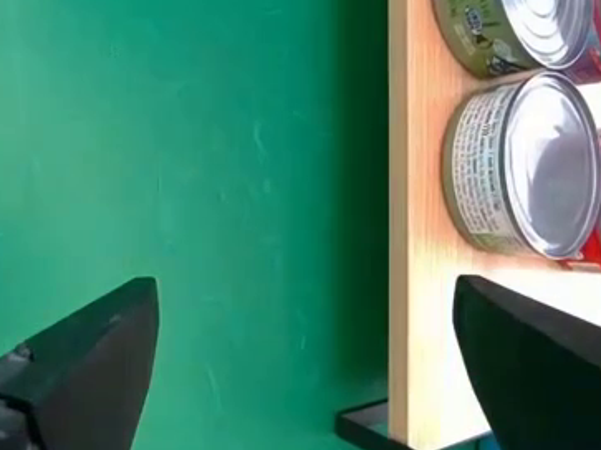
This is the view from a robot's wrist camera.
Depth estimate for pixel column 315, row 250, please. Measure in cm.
About 27.1cm

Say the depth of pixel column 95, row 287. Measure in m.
About 0.202m

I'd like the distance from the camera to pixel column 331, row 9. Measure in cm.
About 27.5cm

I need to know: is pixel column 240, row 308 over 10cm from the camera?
Yes

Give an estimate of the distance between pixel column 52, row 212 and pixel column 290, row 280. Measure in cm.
About 11.5cm

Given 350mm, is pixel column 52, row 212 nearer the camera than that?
Yes

